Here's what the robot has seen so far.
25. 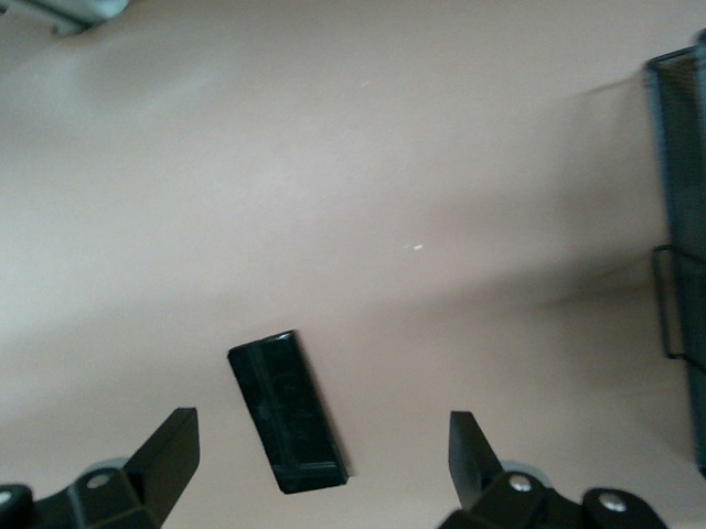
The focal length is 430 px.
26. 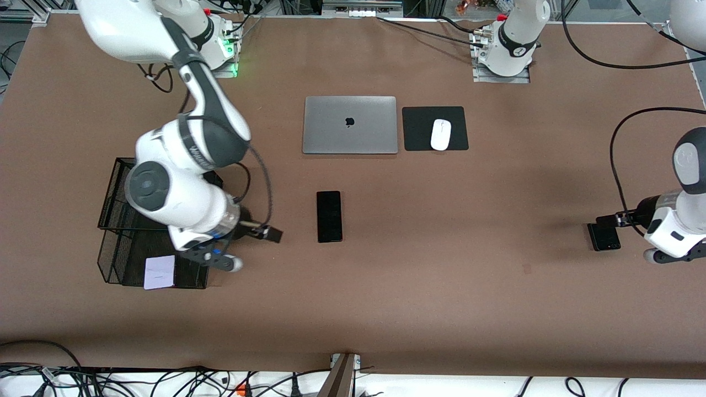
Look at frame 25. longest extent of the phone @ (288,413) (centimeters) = 16
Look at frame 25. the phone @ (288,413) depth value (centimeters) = 41
